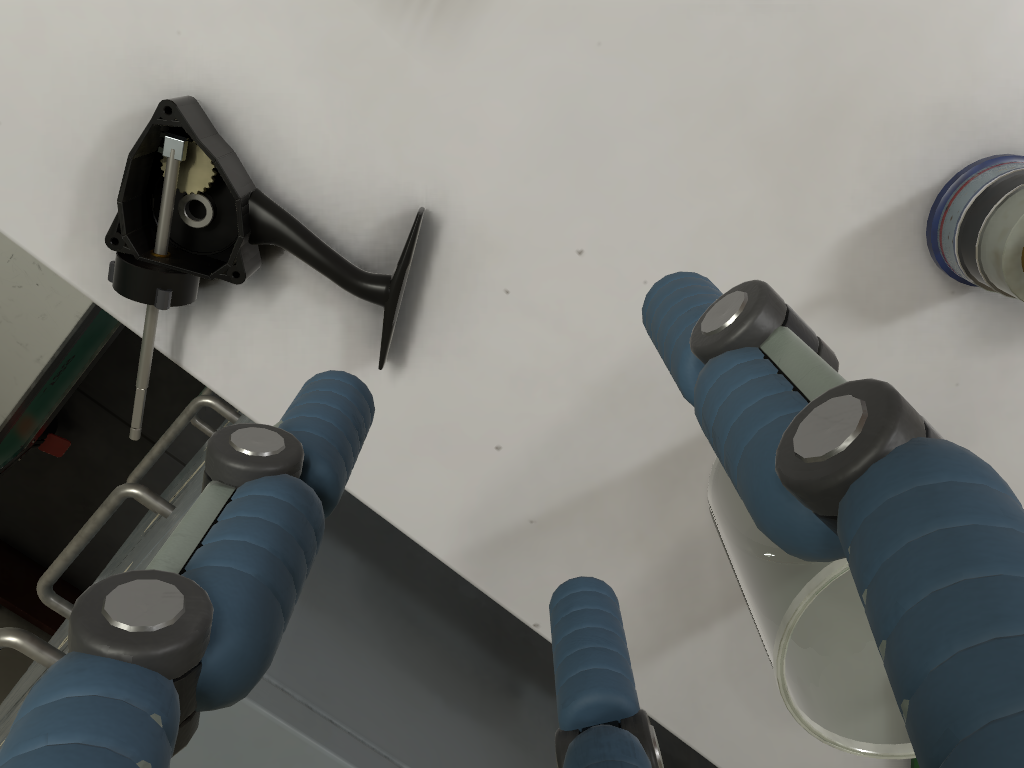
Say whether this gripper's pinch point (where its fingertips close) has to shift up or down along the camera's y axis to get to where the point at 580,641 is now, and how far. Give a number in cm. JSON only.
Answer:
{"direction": "down", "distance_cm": 3.4}

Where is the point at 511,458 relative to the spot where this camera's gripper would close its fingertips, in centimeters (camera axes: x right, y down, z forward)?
(-0.5, 1.4, 18.8)

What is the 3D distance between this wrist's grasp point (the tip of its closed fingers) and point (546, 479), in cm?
19.4

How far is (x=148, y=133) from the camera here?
0.927ft

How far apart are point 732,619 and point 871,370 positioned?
13.1 centimetres

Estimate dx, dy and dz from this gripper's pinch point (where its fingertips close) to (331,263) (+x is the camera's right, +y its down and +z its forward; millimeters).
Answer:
(-70, -61, 138)

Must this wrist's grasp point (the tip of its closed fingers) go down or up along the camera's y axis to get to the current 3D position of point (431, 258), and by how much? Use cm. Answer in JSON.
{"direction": "up", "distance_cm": 6.6}

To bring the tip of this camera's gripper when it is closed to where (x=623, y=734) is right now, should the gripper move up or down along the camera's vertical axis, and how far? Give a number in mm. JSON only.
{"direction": "down", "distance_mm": 44}

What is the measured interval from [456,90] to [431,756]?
0.887ft

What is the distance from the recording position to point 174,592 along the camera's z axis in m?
0.10

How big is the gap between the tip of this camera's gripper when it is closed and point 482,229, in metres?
0.17

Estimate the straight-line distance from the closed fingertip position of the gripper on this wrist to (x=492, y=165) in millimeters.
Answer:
172

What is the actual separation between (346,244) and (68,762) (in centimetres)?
25.9

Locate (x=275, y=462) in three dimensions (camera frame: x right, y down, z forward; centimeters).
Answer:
(-3.6, 1.2, 12.9)

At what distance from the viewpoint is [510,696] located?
43.1 cm

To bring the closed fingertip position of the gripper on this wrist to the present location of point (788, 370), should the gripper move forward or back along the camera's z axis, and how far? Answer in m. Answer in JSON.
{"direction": "back", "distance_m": 0.058}

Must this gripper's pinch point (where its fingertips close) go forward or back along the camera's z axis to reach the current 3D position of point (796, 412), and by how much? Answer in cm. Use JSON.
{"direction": "back", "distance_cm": 6.8}

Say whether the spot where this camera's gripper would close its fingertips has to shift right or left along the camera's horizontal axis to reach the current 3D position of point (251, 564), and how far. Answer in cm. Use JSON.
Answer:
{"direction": "left", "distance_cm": 3.8}

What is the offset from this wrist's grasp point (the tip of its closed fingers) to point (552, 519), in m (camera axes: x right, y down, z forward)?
(0.013, 0.041, 0.200)

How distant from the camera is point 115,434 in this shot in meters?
1.18
